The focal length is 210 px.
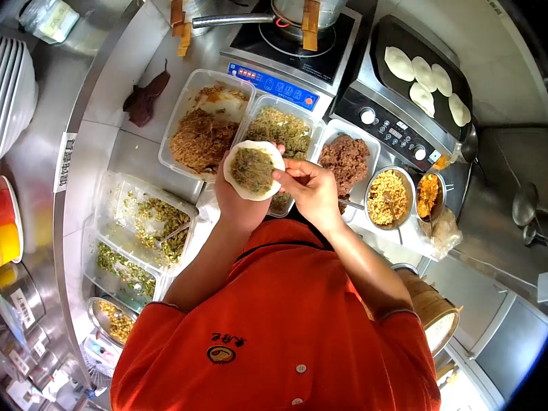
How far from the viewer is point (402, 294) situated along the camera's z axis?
31.7 cm

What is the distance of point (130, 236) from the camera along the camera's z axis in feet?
2.069

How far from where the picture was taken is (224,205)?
33.9cm

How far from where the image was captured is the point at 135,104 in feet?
1.810

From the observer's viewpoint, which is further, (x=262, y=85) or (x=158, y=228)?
(x=158, y=228)

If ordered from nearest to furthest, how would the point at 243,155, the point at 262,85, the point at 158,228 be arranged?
1. the point at 243,155
2. the point at 262,85
3. the point at 158,228

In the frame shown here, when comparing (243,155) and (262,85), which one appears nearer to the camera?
(243,155)

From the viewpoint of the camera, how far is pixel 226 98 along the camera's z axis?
0.595 m

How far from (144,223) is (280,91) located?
611 millimetres

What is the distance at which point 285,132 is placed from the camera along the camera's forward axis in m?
0.609

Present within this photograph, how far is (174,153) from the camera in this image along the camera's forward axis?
0.547m

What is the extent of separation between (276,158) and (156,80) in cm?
57.0

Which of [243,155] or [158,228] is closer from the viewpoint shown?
[243,155]

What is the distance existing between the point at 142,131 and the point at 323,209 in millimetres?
636

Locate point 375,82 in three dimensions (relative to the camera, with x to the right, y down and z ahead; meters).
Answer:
(0.262, -0.305, 0.421)

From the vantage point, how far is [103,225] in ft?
1.919

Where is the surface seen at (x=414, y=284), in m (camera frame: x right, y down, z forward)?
(0.682, 0.381, 0.801)

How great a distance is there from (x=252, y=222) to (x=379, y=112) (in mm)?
467

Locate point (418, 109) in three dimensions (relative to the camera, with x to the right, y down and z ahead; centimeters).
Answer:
(40.1, -25.5, 43.1)

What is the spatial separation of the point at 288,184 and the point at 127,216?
62.7cm

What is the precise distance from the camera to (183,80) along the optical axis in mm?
604

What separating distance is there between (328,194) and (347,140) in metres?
0.324

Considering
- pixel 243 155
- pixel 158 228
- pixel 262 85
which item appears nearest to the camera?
pixel 243 155
